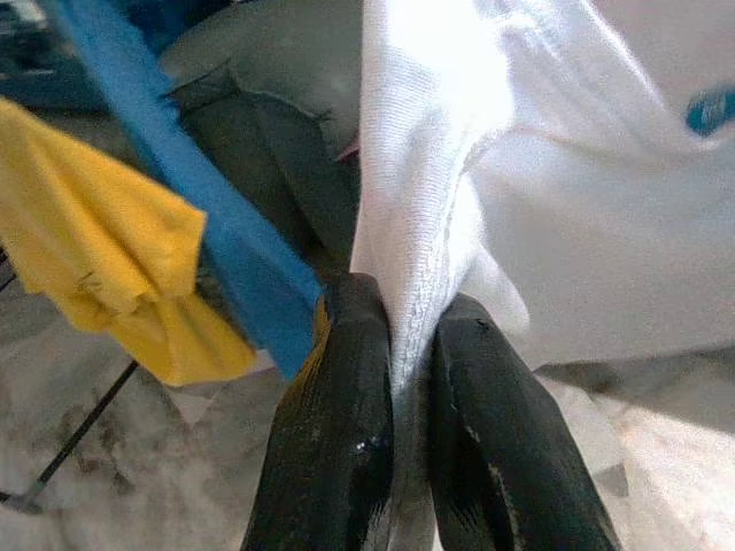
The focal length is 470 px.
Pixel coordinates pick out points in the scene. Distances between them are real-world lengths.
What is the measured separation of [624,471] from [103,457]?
921 millimetres

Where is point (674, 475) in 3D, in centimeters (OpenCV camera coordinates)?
(46.9, 31.1, 70.7)

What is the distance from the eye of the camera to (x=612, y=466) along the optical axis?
728mm

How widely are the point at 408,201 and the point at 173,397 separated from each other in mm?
985

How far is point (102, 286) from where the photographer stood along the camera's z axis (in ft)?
1.501

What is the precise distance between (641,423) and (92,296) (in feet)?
2.711

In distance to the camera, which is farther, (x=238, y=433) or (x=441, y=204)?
(x=238, y=433)

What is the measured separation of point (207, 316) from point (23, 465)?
2.104ft

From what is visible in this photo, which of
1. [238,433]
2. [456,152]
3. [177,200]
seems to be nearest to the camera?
[456,152]

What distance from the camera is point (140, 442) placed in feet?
2.925

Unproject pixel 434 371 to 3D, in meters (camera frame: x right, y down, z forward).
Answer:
(0.010, 0.015, 0.071)

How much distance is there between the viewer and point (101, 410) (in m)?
0.948

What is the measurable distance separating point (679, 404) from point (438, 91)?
894 millimetres

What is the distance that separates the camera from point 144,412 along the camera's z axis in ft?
3.053

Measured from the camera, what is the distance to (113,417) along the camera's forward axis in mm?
936

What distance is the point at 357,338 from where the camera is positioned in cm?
6.7

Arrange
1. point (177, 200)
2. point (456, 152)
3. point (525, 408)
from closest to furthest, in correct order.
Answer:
point (525, 408), point (456, 152), point (177, 200)

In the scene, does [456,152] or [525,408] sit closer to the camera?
[525,408]

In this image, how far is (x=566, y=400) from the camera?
811 millimetres

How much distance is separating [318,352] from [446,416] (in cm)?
2.0

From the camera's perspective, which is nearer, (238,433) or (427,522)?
(427,522)

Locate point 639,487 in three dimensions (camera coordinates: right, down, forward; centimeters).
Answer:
(41.2, 32.7, 70.3)

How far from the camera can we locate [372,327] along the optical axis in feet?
0.225
